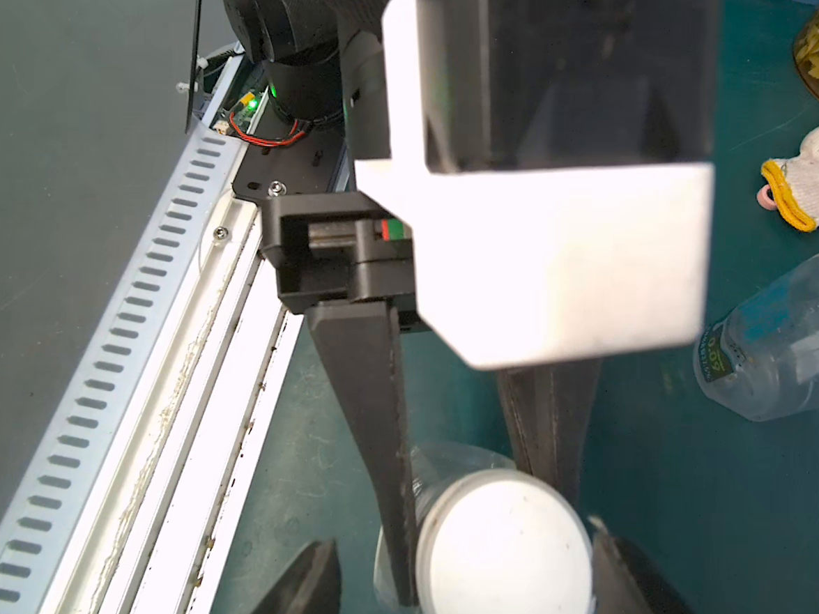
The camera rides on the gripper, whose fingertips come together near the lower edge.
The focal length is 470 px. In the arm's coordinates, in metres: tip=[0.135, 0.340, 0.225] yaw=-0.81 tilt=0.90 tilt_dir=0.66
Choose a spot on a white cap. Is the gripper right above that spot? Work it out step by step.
White cap: pixel (504, 585)
Where the gripper would land: (455, 567)
Offset right in the image ≈ 0.011 m
Offset up in the image ≈ -0.003 m
Image right, in the arm's axes = (cos(yaw), sin(yaw)) = (cos(-0.81), sin(-0.81)) = (0.689, -0.724)
Image up, in the arm's axes = (-sin(yaw), cos(yaw)) = (0.724, 0.689)
Move = offset right × image right + offset up × image up = 0.011 × (0.689, -0.724) + (-0.003) × (0.724, 0.689) = (0.005, -0.010) m
Target = tip + move = (0.135, 0.340) + (0.005, -0.010) = (0.140, 0.330) m
Length of the move = √(0.005² + (-0.010)²) = 0.011 m
Lined up (within 0.02 m)? 0.011 < 0.02, so yes
